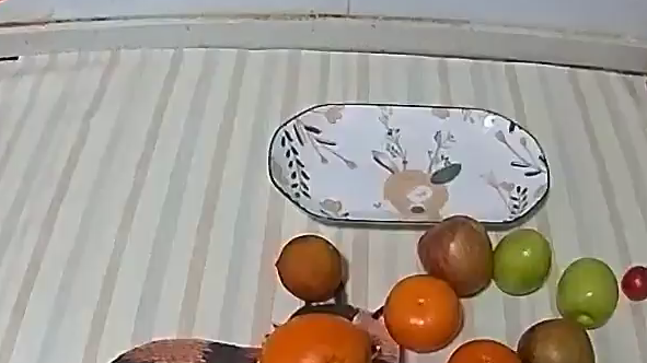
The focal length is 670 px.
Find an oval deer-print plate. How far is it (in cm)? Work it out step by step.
Location: (412, 165)
Edge pixels: (268, 160), (548, 169)
Span in pixels = √((548 − 268)² + (169 − 160)²) = 280 px
Actual span ≈ 27.7 cm
Distance = focal length × actual span ÷ span in pixels = 670 × 27.7 ÷ 280 = 66.3 cm
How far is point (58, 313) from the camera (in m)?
0.569
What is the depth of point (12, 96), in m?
0.758
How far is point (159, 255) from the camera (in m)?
0.606
